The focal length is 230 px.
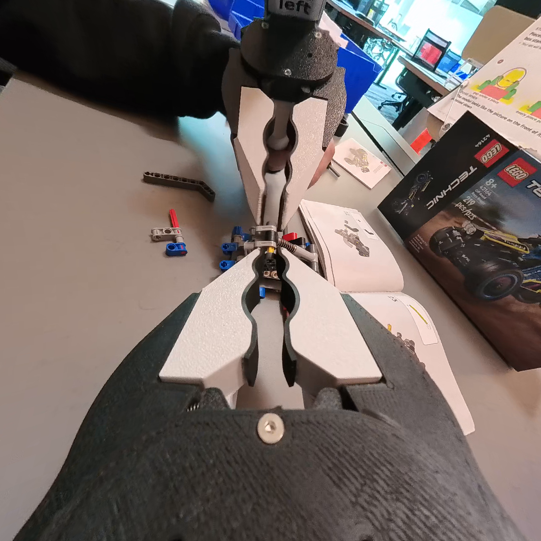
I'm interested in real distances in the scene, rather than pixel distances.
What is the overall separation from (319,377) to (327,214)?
25.2 cm

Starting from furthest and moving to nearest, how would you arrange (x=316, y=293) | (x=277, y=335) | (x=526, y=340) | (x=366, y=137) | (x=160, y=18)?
(x=366, y=137)
(x=526, y=340)
(x=160, y=18)
(x=277, y=335)
(x=316, y=293)

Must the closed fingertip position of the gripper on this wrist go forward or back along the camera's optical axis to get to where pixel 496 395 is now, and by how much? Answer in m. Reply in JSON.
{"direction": "forward", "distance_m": 0.075}

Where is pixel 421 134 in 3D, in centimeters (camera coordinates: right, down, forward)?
(167.8, -150.8, 252.4)

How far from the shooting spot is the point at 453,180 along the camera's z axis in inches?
10.31

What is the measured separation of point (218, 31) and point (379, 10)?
4545 mm

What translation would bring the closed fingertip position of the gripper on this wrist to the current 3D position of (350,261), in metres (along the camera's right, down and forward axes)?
(0.084, 0.005, 0.087)

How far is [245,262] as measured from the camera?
4.55 inches

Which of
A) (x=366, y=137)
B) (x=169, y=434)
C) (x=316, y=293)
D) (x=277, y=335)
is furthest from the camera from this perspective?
(x=366, y=137)

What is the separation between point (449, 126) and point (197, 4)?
1.232ft

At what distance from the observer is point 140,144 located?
0.785 ft

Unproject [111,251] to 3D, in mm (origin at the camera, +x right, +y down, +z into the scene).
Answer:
(-116, -14, 166)

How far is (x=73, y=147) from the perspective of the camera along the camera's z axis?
0.205 metres

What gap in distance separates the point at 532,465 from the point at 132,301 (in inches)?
13.98

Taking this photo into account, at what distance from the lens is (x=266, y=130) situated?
6.46 inches

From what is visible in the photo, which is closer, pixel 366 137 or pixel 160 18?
pixel 160 18

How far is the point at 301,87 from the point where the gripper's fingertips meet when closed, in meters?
0.127

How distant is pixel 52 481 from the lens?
10.0 cm

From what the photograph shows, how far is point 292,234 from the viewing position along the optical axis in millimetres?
201

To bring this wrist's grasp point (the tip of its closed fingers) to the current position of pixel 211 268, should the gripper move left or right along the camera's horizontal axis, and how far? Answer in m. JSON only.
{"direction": "left", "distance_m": 0.049}

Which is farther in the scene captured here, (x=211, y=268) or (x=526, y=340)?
(x=526, y=340)

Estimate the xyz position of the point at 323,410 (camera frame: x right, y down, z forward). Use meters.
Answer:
(0.012, 0.033, 0.053)

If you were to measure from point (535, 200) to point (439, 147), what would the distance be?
0.109 m

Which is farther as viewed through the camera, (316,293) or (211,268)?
(211,268)

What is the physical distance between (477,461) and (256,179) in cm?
27.7

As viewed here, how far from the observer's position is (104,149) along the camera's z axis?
0.217 metres

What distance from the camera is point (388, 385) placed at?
62mm
